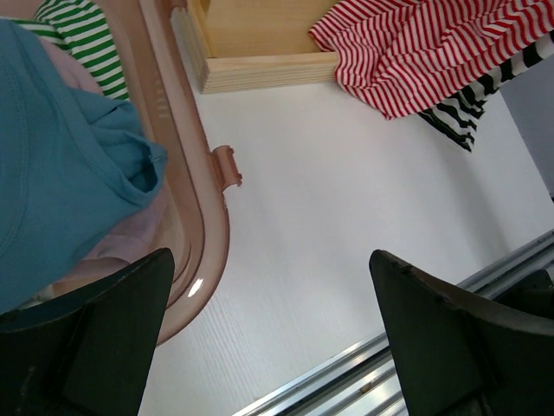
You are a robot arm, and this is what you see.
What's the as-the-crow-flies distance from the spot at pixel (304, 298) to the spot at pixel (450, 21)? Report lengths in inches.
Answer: 16.4 in.
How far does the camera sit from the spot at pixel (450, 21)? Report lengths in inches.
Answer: 17.7 in.
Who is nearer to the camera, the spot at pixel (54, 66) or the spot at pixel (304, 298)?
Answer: The spot at pixel (54, 66).
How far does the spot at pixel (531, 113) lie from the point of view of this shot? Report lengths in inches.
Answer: 27.8 in.
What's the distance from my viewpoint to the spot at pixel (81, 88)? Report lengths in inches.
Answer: 11.7 in.
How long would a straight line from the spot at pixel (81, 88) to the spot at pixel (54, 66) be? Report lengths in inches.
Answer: 1.3 in.
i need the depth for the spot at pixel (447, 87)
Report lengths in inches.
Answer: 18.8 in.
